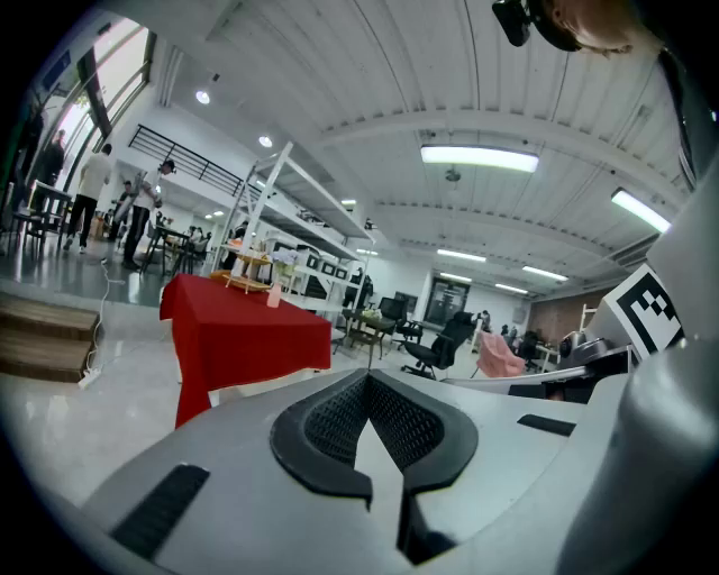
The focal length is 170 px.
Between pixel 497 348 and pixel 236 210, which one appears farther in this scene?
pixel 497 348

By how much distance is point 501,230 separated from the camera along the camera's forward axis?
8.871 ft

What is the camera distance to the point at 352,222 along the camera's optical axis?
2275mm

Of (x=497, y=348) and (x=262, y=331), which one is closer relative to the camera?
(x=262, y=331)

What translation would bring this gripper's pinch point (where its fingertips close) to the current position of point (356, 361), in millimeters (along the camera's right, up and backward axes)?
(-100, -982, -2124)

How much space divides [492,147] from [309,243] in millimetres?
2428

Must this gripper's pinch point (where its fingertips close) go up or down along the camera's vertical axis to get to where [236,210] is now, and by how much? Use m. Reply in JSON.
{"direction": "up", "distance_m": 0.820}

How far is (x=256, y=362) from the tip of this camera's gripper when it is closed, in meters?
0.601

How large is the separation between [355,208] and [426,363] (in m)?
2.785

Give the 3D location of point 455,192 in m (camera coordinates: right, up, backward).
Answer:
(1.364, 1.390, -2.157)

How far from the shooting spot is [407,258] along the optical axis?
190.25 inches

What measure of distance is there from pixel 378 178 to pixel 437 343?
2.746m

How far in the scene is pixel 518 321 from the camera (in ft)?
13.253

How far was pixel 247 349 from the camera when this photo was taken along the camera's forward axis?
1.589 ft

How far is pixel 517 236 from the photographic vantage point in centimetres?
262.7

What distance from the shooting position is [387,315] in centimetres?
313.1

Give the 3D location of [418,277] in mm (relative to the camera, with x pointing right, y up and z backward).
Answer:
(1575, 237, -4731)

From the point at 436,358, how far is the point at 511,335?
392.7 cm

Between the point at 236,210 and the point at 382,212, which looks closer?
the point at 236,210

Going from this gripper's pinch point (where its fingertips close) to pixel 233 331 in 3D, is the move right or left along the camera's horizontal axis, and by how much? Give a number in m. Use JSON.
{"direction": "left", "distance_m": 0.407}

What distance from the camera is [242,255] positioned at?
907 mm

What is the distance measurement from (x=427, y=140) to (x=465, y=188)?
0.981m

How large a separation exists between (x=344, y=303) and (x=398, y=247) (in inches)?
101.22

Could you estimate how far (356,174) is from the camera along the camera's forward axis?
2631 millimetres

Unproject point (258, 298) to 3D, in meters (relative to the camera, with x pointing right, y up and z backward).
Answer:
(-0.592, -0.068, -0.876)

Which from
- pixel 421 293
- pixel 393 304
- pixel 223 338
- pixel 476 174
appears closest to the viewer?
pixel 223 338

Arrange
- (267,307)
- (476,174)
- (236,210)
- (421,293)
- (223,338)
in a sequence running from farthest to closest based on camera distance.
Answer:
1. (421,293)
2. (476,174)
3. (236,210)
4. (267,307)
5. (223,338)
